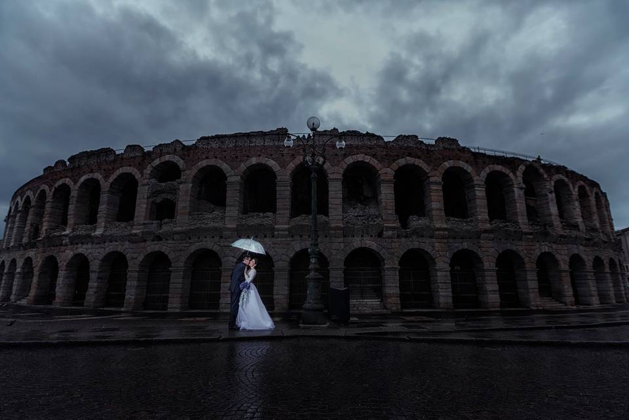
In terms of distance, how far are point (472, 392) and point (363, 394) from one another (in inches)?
64.0

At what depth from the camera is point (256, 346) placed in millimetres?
7789

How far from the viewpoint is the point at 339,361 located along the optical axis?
6352mm

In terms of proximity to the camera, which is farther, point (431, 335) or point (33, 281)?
point (33, 281)

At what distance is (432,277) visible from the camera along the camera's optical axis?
1806cm

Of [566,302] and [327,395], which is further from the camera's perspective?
[566,302]

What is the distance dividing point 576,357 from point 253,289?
869cm

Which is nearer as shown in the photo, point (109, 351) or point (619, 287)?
point (109, 351)

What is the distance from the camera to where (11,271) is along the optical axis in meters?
26.1

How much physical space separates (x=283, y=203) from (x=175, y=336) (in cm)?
1049

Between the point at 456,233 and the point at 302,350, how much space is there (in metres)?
14.1

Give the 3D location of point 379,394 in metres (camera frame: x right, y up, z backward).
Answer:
(0.92, -2.64, -4.34)

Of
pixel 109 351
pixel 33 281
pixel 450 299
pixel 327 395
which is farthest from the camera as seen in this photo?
pixel 33 281

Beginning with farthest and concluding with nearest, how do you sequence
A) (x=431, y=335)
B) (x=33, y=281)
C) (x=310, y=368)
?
(x=33, y=281) > (x=431, y=335) > (x=310, y=368)

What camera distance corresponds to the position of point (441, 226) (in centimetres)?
1795

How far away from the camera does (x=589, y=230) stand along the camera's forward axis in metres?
22.5

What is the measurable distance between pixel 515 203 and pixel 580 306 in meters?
8.10

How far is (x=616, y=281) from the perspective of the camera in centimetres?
2381

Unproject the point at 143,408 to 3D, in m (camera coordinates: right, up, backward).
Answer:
(-2.15, -2.50, -3.81)

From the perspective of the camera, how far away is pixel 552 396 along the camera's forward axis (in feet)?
14.2

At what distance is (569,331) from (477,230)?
8.77 m

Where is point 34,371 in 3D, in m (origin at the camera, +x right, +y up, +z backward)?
(-5.12, -2.95, -5.53)

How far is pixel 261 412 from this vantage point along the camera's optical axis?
145 inches
